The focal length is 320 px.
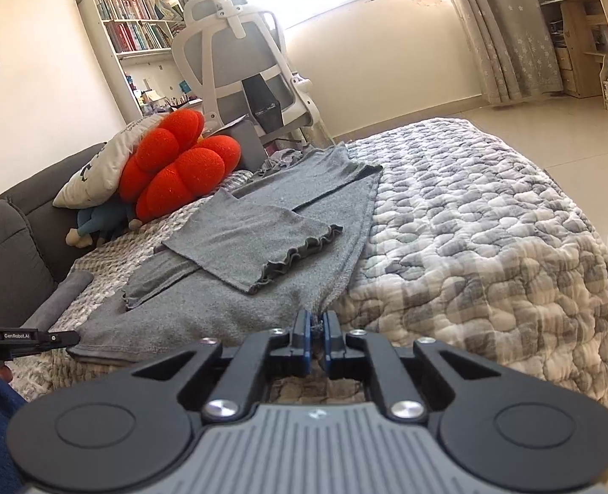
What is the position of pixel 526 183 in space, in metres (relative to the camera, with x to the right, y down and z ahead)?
(0.183, -0.051, 0.210)

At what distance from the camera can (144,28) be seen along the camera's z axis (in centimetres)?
150.3

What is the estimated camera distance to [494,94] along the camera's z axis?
1.660m

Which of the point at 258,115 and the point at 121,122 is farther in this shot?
the point at 121,122

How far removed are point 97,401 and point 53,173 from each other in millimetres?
1299

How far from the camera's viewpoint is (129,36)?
1379 mm

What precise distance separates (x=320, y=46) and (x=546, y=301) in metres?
2.446

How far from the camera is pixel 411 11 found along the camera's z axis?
1.705m

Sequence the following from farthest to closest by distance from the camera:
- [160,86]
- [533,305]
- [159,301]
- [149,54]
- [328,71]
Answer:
[328,71] > [160,86] > [149,54] > [159,301] > [533,305]

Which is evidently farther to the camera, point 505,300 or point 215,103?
point 215,103

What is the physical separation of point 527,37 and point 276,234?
7.515 ft

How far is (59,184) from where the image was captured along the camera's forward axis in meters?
0.906

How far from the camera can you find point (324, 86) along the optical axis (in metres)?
2.201

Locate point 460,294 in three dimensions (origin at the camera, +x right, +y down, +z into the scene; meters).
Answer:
(0.085, 0.026, 0.155)

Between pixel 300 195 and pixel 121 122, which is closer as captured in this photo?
pixel 300 195

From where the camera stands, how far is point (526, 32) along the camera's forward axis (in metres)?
1.327

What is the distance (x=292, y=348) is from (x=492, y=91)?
89.66 inches

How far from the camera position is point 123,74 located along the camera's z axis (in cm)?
135.4

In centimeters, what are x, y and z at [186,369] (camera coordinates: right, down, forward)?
(-3.0, 3.1, 7.1)

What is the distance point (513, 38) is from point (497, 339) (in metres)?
2.299

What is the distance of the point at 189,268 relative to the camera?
1.129 feet

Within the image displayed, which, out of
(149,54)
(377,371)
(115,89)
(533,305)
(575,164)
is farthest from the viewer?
(149,54)

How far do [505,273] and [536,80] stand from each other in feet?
7.491
